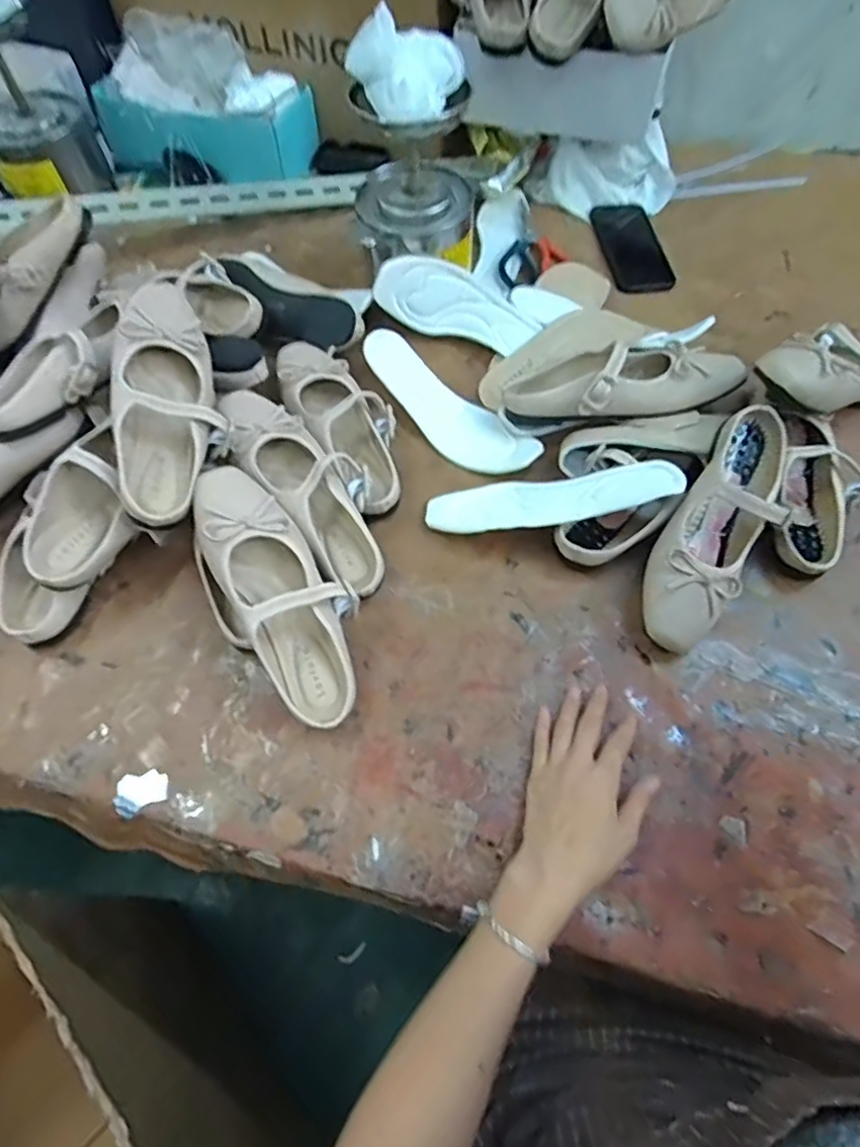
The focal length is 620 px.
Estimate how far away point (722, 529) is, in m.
0.529
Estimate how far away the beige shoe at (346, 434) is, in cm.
67.2
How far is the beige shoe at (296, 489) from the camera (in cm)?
60.3
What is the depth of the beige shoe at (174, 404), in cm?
57.7
